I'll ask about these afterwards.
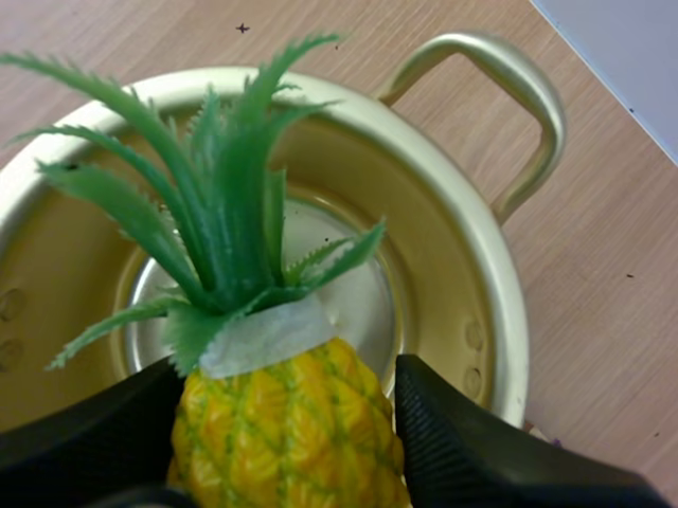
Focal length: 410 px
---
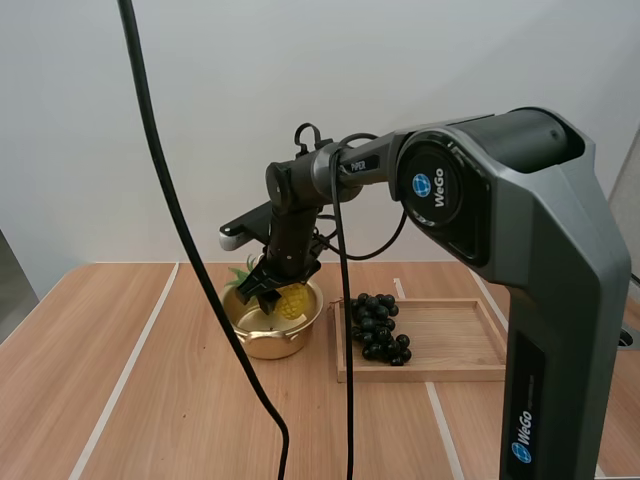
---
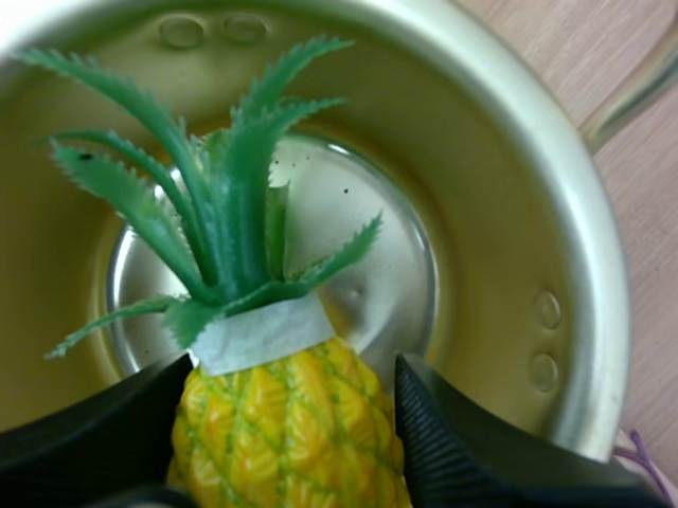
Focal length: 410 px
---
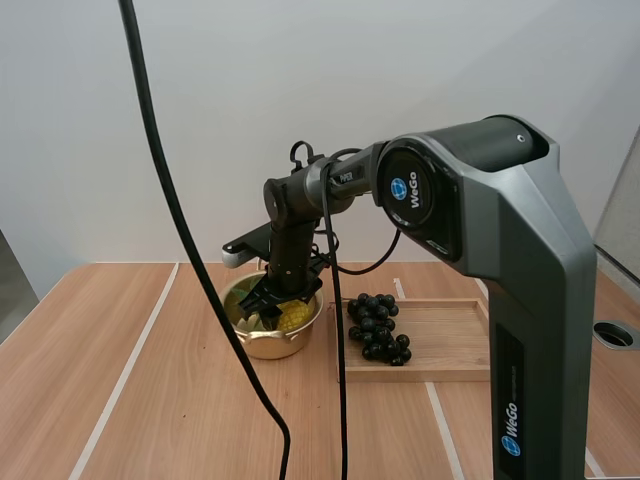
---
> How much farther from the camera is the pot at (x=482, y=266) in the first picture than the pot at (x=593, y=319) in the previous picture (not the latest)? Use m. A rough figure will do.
0.03
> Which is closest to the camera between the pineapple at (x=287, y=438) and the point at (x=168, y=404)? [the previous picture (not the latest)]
pineapple at (x=287, y=438)
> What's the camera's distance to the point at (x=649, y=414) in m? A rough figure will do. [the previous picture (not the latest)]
0.17
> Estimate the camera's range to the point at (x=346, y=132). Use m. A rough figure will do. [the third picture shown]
0.14
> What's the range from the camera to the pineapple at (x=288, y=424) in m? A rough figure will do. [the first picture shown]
0.08
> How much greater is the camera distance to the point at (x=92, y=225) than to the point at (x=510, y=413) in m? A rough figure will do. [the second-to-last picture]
0.03
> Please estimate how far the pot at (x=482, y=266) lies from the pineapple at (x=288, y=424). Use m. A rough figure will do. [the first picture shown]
0.07
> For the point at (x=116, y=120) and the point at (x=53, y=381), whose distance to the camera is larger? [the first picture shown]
point at (x=53, y=381)
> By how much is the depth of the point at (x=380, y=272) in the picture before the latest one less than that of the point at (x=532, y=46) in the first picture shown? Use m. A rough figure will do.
0.05
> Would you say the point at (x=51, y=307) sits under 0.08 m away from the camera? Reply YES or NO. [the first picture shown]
NO
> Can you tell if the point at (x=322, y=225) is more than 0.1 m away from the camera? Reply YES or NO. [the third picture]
YES
